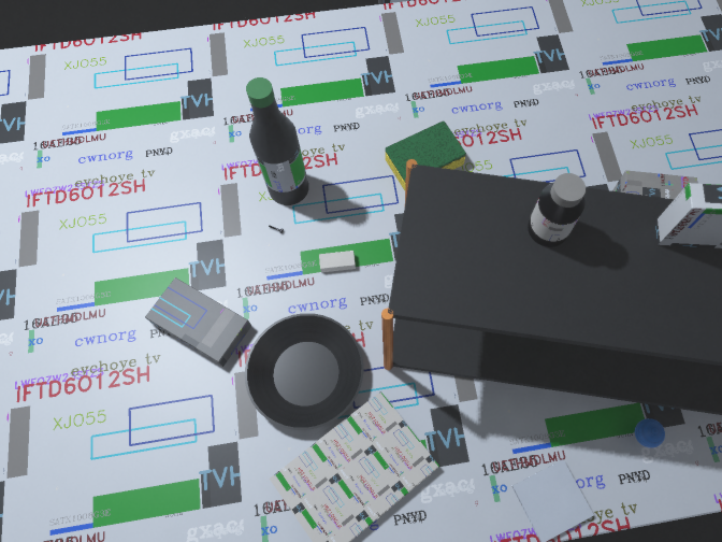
the bottle at (276, 145) camera distance = 814 mm
closer: the ball at (649, 432) or the box at (709, 215) = The box
the tile at (552, 501) z distance from camera = 775 mm
foreground pick, point (364, 501) vs point (417, 158) = Point (364, 501)
measured depth of point (366, 102) = 1013 mm
the box at (709, 215)–the ball at (649, 432) distance = 309 mm
